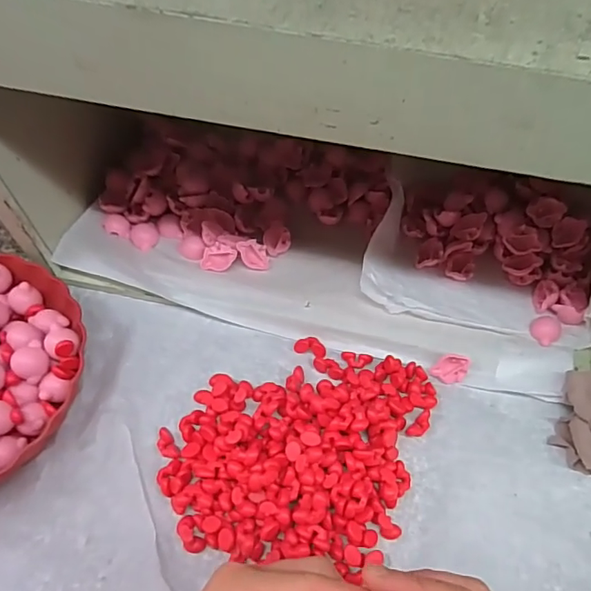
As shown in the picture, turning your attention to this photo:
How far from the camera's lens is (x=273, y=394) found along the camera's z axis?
0.448 m

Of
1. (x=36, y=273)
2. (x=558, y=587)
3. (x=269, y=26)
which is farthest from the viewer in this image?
(x=36, y=273)

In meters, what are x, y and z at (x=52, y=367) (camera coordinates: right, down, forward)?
(-0.212, 0.068, 0.434)

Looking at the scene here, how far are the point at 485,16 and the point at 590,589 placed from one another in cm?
41.6

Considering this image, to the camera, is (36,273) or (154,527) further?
(36,273)

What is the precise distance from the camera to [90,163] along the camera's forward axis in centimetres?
55.2

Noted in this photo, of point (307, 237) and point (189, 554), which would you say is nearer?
point (189, 554)

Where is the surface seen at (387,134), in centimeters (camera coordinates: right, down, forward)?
(5.6, -9.1, 30.4)

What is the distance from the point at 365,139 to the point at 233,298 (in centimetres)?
24.8

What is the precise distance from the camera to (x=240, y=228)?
549 mm

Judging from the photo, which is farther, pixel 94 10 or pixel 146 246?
pixel 146 246

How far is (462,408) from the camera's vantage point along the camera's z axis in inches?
17.53

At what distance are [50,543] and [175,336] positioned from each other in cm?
21.4

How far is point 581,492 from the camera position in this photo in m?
0.400

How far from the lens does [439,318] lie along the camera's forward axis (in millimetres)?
488

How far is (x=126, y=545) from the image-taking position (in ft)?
1.242

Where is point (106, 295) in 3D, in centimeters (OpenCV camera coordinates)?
(-19.8, 0.7, 53.4)

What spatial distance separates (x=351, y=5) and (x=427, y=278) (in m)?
0.296

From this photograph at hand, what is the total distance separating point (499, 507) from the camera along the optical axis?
39.2cm

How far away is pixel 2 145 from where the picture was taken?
43.8 centimetres

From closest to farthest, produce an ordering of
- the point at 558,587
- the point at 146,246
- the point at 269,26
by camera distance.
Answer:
1. the point at 269,26
2. the point at 558,587
3. the point at 146,246

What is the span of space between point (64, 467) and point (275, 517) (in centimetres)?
19.1

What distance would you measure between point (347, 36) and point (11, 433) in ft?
1.292
